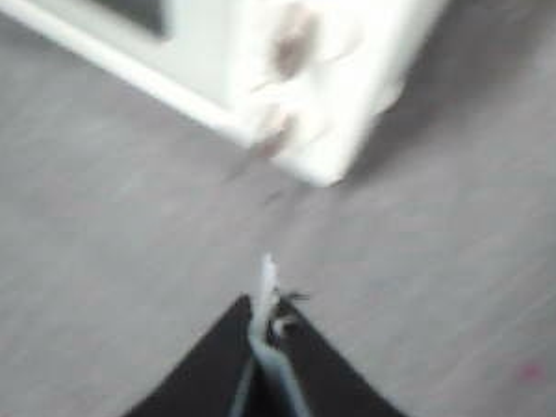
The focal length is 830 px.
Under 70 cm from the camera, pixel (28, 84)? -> Yes
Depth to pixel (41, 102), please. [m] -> Approx. 0.446 m
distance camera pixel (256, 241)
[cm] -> Approx. 43.2 cm
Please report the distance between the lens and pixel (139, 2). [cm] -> Approx. 35.9 cm
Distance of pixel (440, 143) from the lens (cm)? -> Approx. 46.1 cm
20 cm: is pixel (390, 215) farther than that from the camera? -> Yes
